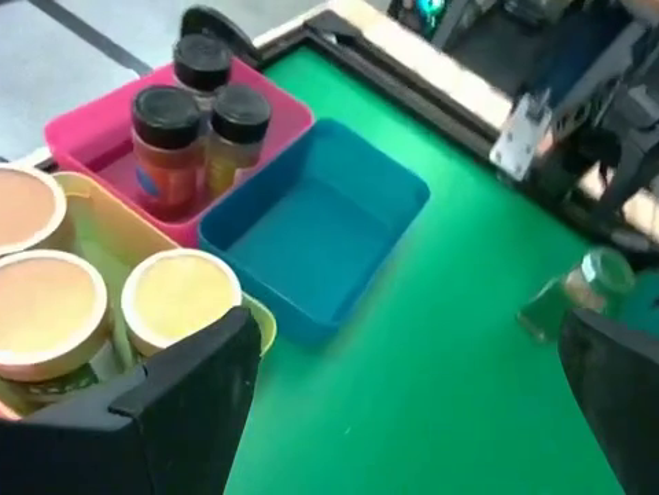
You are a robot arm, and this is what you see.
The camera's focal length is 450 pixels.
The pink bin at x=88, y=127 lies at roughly 355 mm from the camera.
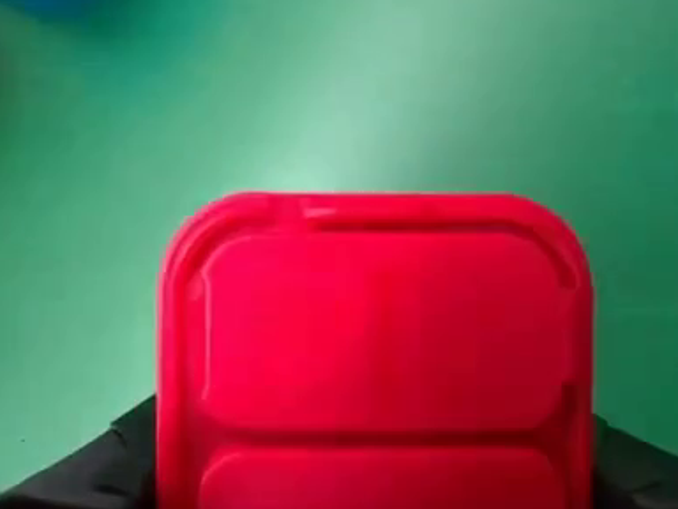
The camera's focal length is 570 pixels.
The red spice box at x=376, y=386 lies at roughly 61 mm from the camera.
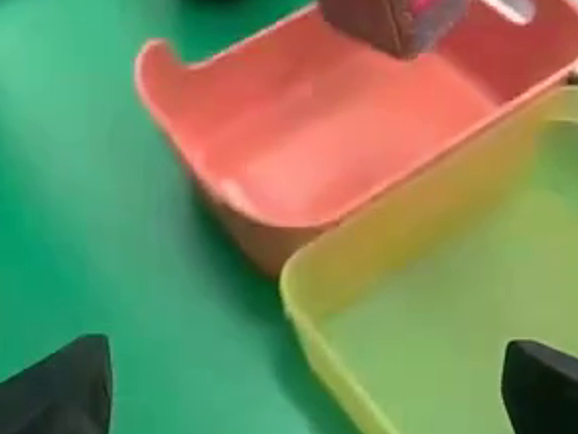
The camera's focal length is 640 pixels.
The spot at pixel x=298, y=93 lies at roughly 405 mm from the camera.
